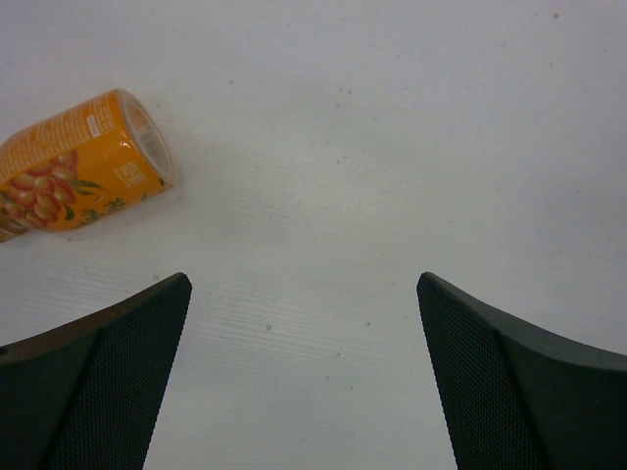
Measured from the camera, the farther of the spot at [125, 152] and the spot at [303, 308] is the spot at [303, 308].
The fruit-printed orange bottle at [79, 166] is at a depth of 20 cm.
Of the spot at [256, 239] and the spot at [86, 129], the shallower in depth is the spot at [86, 129].
From the viewpoint of this photo, the spot at [316, 205] is 31 cm away.
Of the spot at [419, 185] and the spot at [473, 332], the lower depth value goes to the spot at [473, 332].
The segment joining the spot at [303, 308] and the fruit-printed orange bottle at [79, 166] has a length of 18 cm.
